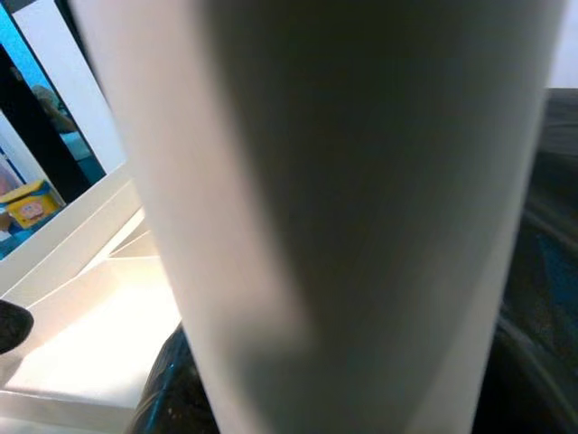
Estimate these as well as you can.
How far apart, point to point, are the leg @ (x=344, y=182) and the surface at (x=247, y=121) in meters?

0.015 m

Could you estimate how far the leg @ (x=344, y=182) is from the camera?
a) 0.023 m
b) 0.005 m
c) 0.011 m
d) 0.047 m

d

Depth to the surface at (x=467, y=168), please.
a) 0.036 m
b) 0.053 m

b

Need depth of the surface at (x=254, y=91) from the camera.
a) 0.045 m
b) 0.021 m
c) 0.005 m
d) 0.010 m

a

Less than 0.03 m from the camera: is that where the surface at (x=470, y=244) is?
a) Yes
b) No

b

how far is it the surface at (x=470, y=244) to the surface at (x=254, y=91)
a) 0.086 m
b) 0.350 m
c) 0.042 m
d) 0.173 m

c

